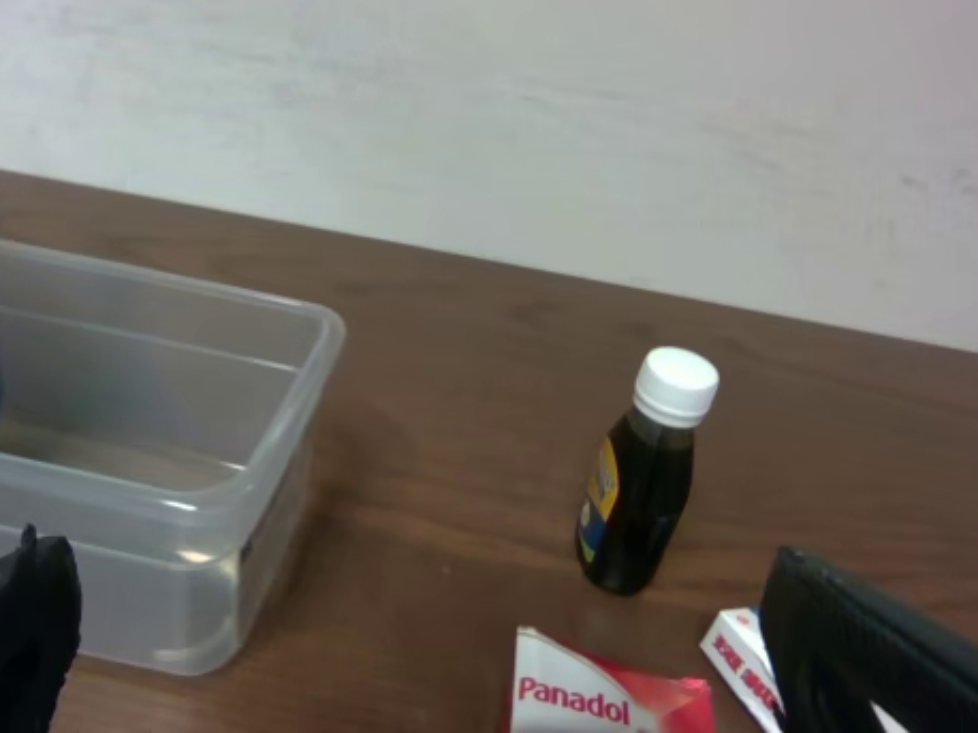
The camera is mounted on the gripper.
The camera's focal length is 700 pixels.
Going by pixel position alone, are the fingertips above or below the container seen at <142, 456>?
below

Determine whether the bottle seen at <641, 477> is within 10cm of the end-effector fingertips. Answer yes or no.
no

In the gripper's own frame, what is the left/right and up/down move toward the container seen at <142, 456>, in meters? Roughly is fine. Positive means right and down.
[-0.14, 0.13]

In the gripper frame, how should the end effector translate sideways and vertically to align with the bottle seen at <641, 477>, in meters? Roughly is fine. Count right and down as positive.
[0.09, 0.10]

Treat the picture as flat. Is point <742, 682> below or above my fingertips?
below

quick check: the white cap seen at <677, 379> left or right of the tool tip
right

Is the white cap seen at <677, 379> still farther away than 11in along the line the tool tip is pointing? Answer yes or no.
no

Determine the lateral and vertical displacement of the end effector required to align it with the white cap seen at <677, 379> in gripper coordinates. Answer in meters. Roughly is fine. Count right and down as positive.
[0.10, 0.05]

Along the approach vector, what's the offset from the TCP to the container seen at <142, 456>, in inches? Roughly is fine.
9

